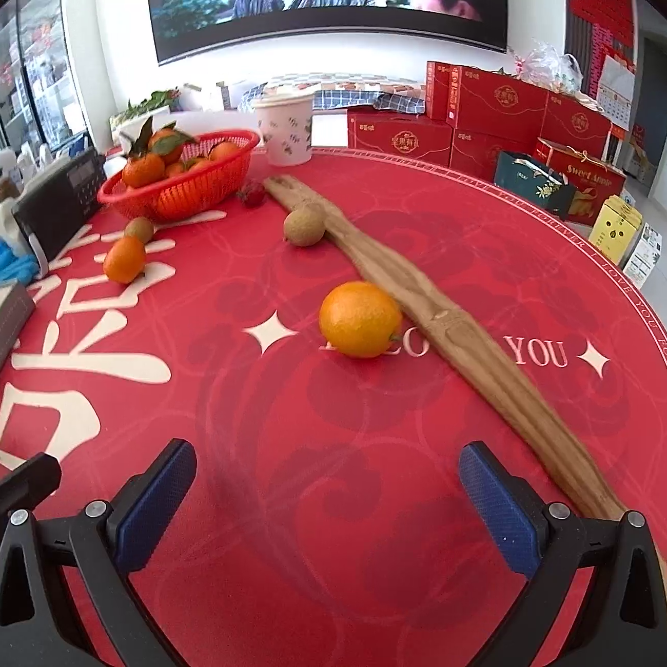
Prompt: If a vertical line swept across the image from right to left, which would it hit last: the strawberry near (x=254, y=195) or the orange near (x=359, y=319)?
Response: The strawberry.

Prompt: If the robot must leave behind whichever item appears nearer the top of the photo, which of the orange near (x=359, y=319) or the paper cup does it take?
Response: The orange.

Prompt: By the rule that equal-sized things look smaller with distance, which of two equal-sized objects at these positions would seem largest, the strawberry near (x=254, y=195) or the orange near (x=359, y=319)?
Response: The orange.

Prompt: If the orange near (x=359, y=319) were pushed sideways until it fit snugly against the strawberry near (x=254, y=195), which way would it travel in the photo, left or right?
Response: Left.

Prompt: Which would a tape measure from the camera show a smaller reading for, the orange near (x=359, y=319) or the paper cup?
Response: The orange.

